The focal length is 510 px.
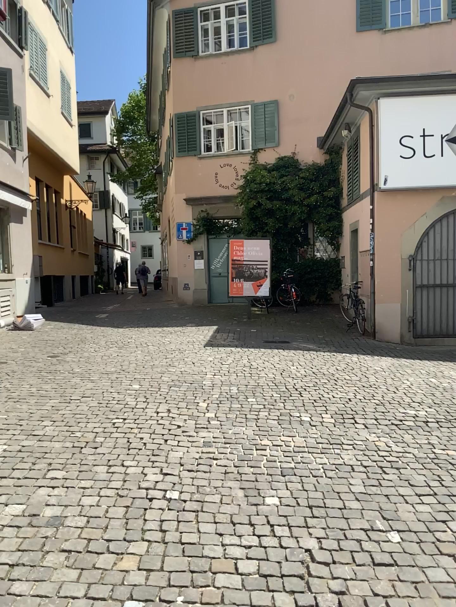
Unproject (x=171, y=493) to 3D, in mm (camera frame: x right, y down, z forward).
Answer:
(-356, 1179, 3111)

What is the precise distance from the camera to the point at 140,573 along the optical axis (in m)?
2.32

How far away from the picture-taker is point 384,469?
3.58 metres

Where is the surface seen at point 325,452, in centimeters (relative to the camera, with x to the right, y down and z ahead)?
(74, 116, 389)

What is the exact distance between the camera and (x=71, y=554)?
245 centimetres

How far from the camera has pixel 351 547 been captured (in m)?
2.60

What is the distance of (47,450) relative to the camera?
3.73 m

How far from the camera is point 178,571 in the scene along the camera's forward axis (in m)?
2.34

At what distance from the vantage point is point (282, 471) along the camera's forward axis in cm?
350

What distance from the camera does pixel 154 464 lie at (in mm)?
3521

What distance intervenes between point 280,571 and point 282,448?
1601mm

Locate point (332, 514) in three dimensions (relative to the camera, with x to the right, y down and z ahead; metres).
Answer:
(0.60, 1.23, 2.93)

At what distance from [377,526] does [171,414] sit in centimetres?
229

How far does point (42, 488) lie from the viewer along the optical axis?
10.3 feet
